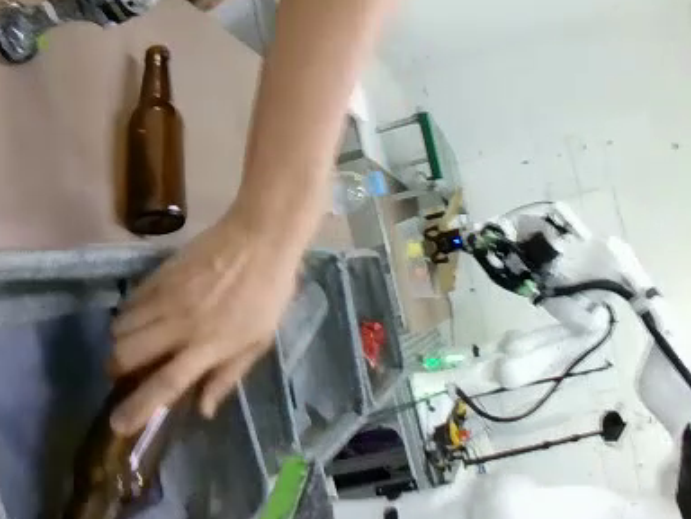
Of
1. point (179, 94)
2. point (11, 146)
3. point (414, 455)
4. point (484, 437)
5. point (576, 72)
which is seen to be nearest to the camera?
point (11, 146)

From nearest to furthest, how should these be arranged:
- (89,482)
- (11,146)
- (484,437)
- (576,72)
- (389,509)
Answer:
(89,482)
(11,146)
(389,509)
(484,437)
(576,72)

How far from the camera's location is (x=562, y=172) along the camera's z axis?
3312 mm

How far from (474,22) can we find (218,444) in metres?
3.080

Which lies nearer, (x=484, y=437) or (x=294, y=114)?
(x=294, y=114)

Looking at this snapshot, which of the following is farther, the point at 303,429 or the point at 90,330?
the point at 303,429

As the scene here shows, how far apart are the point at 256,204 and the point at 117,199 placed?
0.629 ft

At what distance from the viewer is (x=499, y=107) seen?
3409 mm

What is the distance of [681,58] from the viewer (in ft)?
10.224

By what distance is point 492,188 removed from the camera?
342.2 cm

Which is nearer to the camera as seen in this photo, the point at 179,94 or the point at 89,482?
the point at 89,482

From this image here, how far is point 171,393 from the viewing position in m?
0.408

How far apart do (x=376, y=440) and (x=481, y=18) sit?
2.170 metres

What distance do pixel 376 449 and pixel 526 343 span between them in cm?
67.5

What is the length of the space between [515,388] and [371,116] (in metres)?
1.111

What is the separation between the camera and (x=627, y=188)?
10.523 feet

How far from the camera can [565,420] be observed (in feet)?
9.828

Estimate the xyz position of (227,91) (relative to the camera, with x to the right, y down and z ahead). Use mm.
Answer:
(-160, -227, 852)

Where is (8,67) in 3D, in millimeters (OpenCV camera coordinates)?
(-258, -146, 437)

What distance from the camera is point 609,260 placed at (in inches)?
38.79

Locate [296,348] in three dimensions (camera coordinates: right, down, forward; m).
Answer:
(-0.051, 0.091, 0.663)

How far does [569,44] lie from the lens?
10.819 feet

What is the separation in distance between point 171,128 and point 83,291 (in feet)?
0.624
